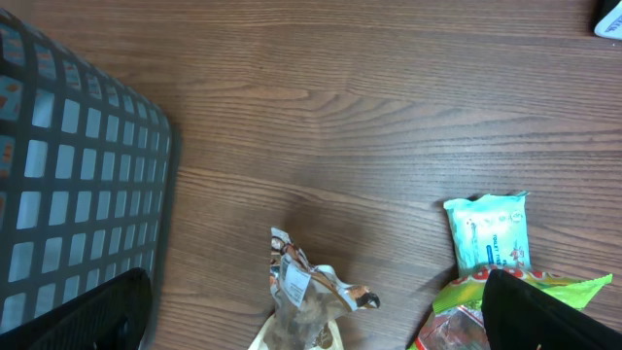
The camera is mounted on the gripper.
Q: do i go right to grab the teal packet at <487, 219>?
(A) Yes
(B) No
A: A
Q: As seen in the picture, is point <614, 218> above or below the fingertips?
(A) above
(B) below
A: A
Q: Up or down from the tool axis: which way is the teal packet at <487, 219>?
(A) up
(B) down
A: B
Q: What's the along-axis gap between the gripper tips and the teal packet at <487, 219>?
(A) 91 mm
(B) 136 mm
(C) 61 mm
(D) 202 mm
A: D
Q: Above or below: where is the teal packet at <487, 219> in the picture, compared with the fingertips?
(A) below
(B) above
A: B
